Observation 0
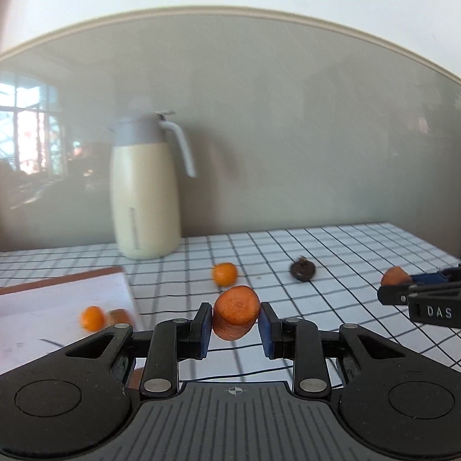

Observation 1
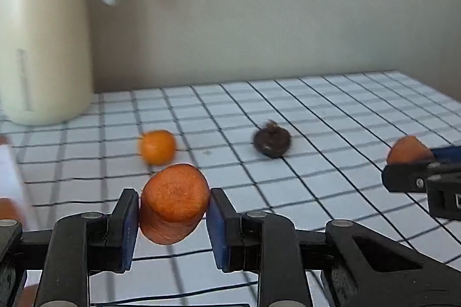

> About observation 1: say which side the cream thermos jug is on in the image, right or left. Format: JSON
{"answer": "left"}
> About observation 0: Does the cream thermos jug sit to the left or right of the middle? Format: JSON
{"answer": "left"}
